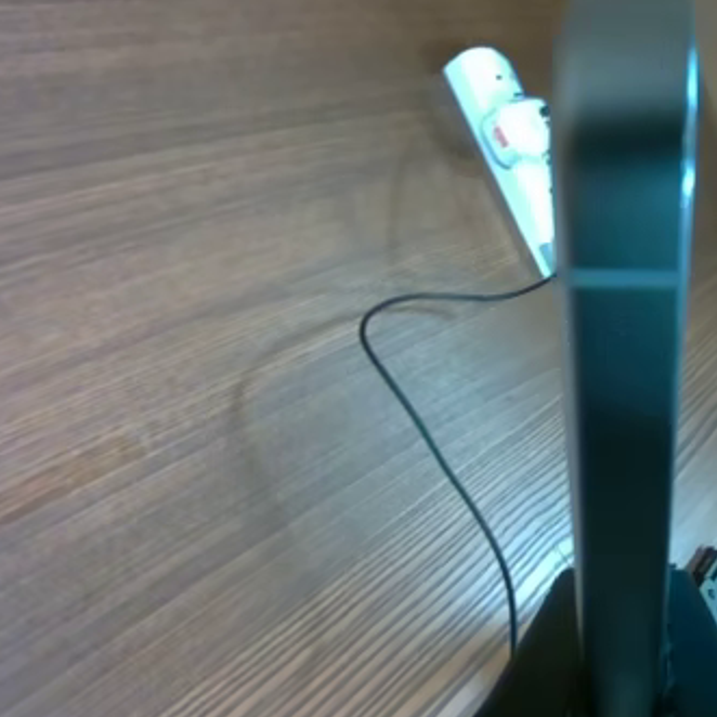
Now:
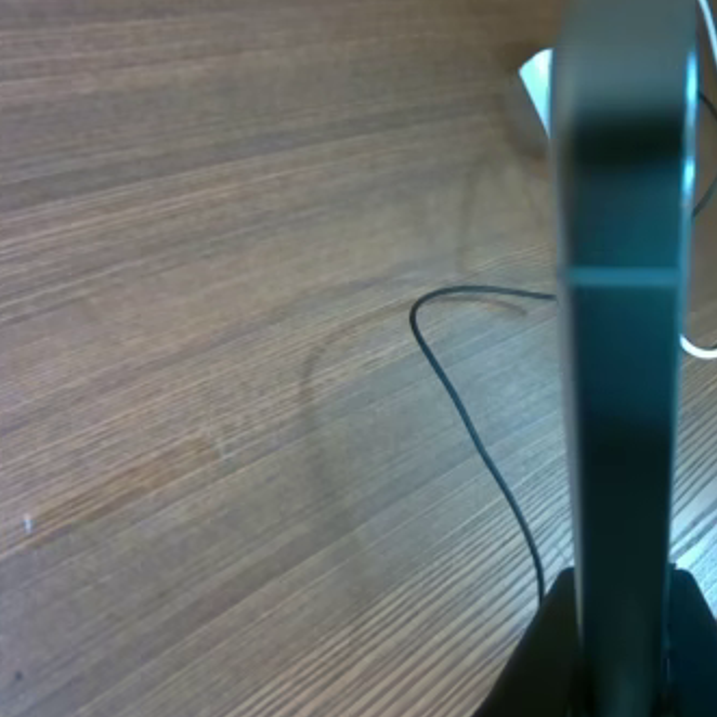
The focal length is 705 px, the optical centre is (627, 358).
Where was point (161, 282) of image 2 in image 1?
[78, 276]
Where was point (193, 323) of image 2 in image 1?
[115, 318]
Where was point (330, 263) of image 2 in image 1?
[257, 257]
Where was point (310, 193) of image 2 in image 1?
[235, 187]
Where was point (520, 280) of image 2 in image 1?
[448, 277]
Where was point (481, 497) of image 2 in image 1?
[419, 487]
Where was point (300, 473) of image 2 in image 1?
[231, 468]
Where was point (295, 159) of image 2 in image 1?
[218, 152]
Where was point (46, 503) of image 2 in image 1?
out of view
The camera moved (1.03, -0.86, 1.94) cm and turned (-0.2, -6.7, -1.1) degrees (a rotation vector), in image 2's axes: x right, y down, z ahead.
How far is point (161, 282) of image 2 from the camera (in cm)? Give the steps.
Same point in image 1: (78, 276)
Lens distortion: too large to triangulate
Estimated depth ≈ 38.9 cm
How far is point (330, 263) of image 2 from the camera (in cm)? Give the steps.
Same point in image 1: (257, 257)
Lens distortion: small
With the camera's turn undone = (257, 257) rotated by (0.2, 6.7, 1.1) degrees = (358, 254)
Parallax in x = 358 − 330 = 28 px
Pixels from centre = 358 − 627 = -269 px
Depth = (focal length × move right − pixels from centre × move ahead) / parallax = (705 × 1.03 − (-269) × 1.94) / 28 = (726.15 − (-521.86)) / 28 = 1248.01 / 28 = 44.6 cm
